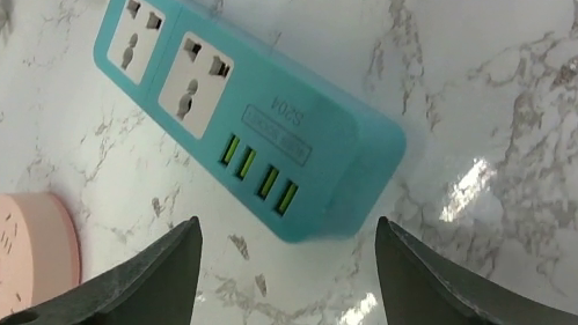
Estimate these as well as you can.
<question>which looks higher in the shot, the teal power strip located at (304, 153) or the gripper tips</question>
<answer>The teal power strip located at (304, 153).</answer>
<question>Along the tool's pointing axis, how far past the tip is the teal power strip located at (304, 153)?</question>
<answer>About 16 mm.</answer>
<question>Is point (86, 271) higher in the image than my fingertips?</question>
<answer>No.</answer>
